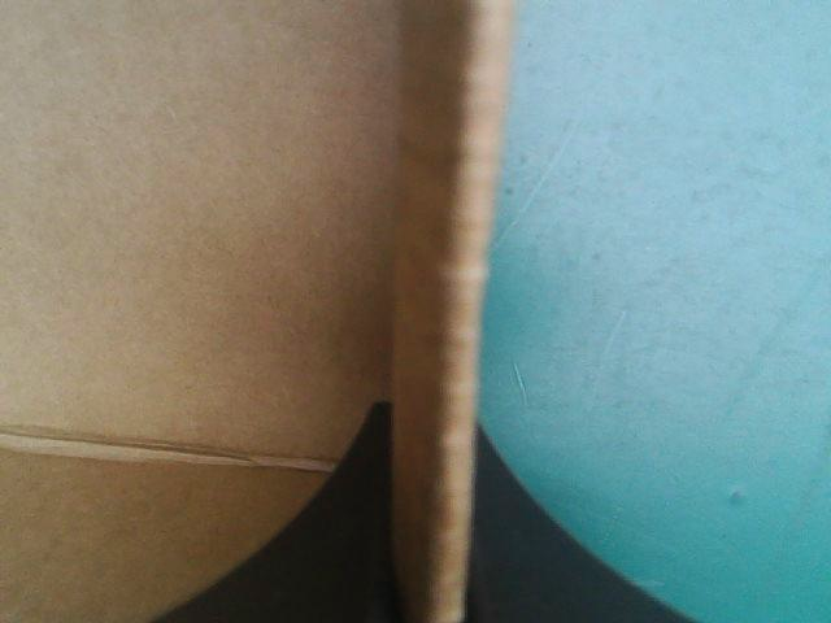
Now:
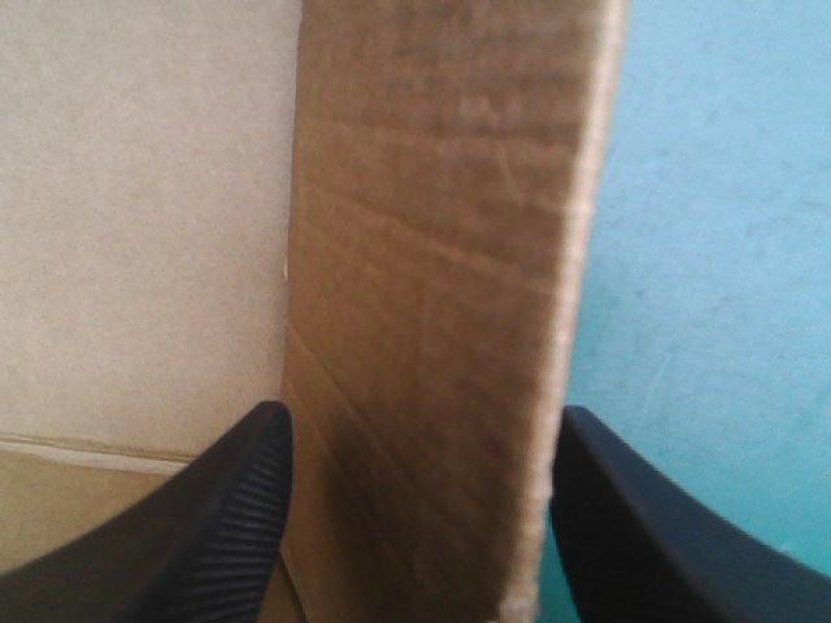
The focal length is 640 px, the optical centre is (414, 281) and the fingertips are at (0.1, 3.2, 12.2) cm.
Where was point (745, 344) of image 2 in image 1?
[694, 302]
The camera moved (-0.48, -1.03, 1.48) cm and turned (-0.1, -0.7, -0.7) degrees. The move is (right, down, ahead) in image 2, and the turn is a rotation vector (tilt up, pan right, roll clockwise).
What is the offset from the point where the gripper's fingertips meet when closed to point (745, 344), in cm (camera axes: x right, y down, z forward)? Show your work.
In image 1: (694, 302)
Lens distortion: small
With the camera's turn undone = (694, 302) rotated by (0.1, 0.7, 0.7) degrees = (703, 304)
Shift in x = 703 - 745 = -42 px
Pixels from centre = 703 - 414 = 289 px
Depth = (focal length * move right - pixels from centre * move ahead) / shift = (640 * (-0.48) - 289 * 1.48) / (-42) = (-307.2 - 427.72) / (-42) = -734.92 / (-42) = 17.5 cm
Right of the camera = (x - centre x) * depth / focal length = (745 - 414) * 17.5 / 640 = 9.1 cm
Down from the camera = (y - centre y) * depth / focal length = (344 - 281) * 17.5 / 640 = 1.7 cm
From the fingertips = (right, down, depth) - fingertips = (9.1, 1.7, 17.5) - (0.1, 3.2, 12.2) = (9.0, -1.5, 5.3) cm
If I closed now, would that point be between the fingertips? no
